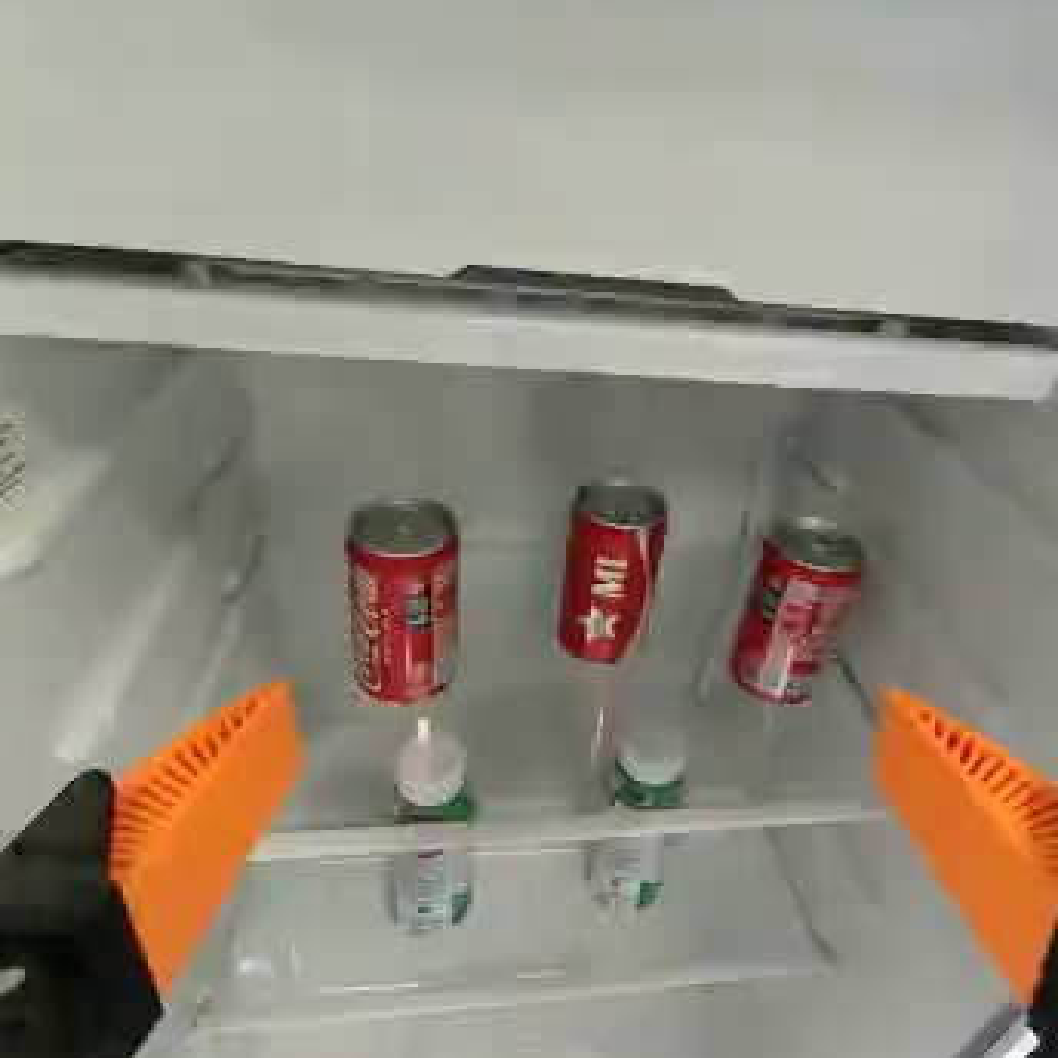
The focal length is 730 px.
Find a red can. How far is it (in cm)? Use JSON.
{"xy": [398, 539], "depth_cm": 36.6}
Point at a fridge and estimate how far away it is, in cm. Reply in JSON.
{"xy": [124, 179], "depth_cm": 17.4}
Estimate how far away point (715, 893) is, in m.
0.53
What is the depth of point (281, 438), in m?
0.50
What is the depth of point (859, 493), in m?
0.47
